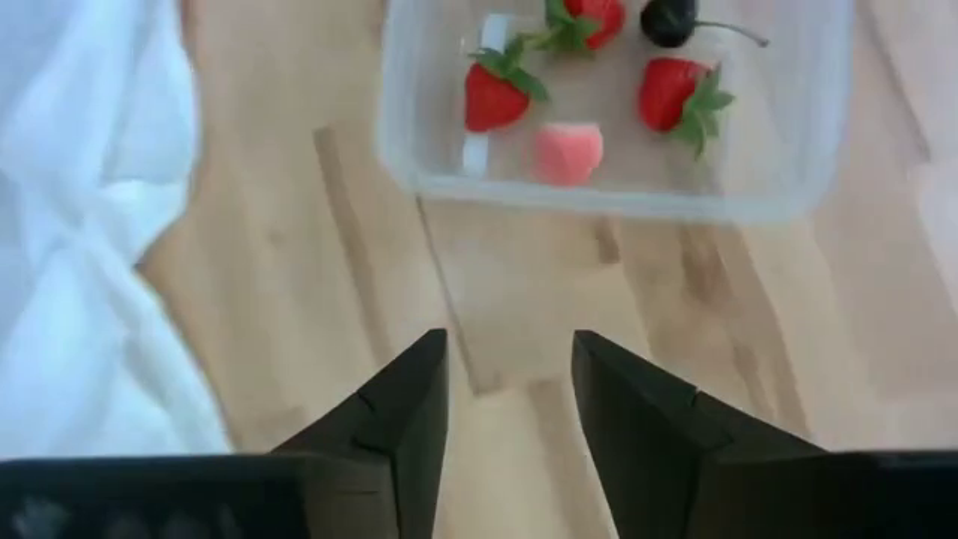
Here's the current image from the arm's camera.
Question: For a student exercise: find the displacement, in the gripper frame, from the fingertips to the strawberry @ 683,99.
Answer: Right: 3.2 inches, up: 2.0 inches, forward: 5.3 inches

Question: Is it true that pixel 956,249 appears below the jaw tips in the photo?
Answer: No

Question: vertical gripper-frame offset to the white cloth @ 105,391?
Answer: Down: 3.7 inches

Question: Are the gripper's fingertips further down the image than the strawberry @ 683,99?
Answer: Yes

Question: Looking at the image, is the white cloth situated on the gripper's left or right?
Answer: Left

